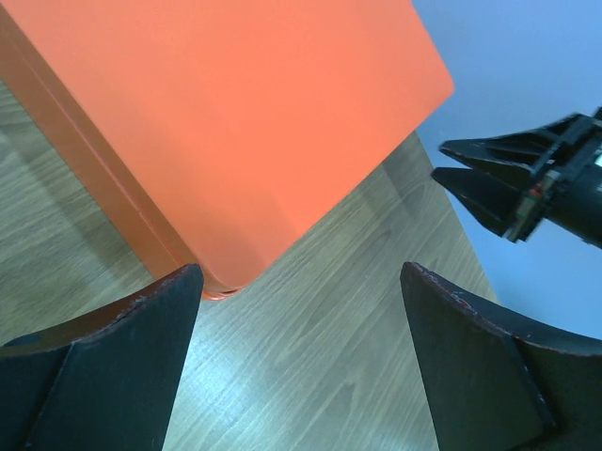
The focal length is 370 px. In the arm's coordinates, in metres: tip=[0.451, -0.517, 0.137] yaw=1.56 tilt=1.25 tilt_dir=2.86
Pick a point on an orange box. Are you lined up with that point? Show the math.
Orange box: at (216, 122)
Where the gripper would land, going straight down: (246, 282)
Gap right in the picture ~ -0.021 m
Gap up in the picture ~ 0.082 m
Picture right, in the arm's axes = (cos(yaw), sin(yaw)) = (cos(1.56), sin(1.56)) = (0.011, 1.000)
Picture up, in the arm's axes = (-sin(yaw), cos(yaw)) = (-1.000, 0.011)
Move = gap right * picture right + gap up * picture up = -0.021 * (0.011, 1.000) + 0.082 * (-1.000, 0.011) = (-0.082, -0.020) m
Goal = tip + move = (0.451, -0.517) + (-0.082, -0.020) = (0.369, -0.537) m
Length of the move = sqrt((-0.082)**2 + (-0.020)**2) = 0.084 m
Lined up (within 0.02 m)? 0.084 >= 0.02, so no
